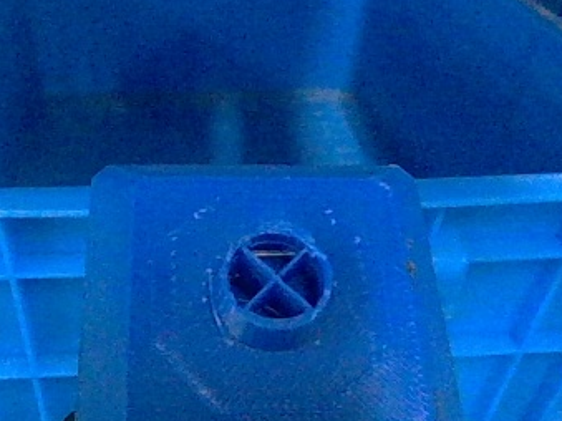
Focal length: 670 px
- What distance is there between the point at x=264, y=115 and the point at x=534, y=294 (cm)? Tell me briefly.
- 38.2 centimetres or so.
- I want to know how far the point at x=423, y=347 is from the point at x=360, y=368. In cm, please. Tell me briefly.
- Close to 0.7 centimetres.
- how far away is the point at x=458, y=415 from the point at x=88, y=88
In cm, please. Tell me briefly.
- They're about 57.3 centimetres apart.
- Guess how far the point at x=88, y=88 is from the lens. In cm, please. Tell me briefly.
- Depth: 59.4 centimetres.
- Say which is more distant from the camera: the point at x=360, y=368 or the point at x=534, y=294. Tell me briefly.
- I think the point at x=534, y=294.
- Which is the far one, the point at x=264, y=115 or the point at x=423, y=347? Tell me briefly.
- The point at x=264, y=115 is further.
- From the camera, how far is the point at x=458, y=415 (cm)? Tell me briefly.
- Roughly 6.9 centimetres from the viewpoint.
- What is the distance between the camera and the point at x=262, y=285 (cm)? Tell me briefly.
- I'd estimate 7.0 centimetres.
